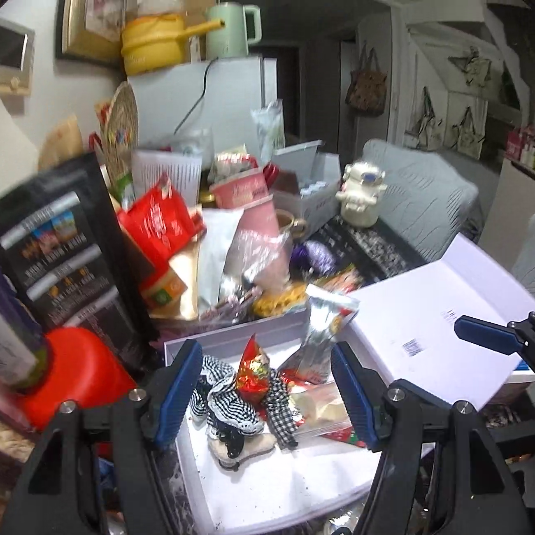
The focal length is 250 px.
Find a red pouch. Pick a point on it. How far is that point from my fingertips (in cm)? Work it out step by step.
Where the fingertips would meet: at (263, 344), depth ≈ 13.1 cm
Red pouch: at (252, 381), depth ≈ 22.8 cm
Forward = object depth − fingertip depth = 22.8 − 13.1 = 9.7 cm
Right of the fingertips ≈ -1.0 cm
Down from the fingertips ≈ 6.4 cm
Straight-line distance = √(forward² + right² + down²) = √(9.7² + (-1.0)² + 6.4²) = 11.7 cm
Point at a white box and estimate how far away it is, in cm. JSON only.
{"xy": [318, 207], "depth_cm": 52.8}
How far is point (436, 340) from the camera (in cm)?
24.2
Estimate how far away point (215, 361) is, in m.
0.267
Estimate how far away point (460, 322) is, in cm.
13.9
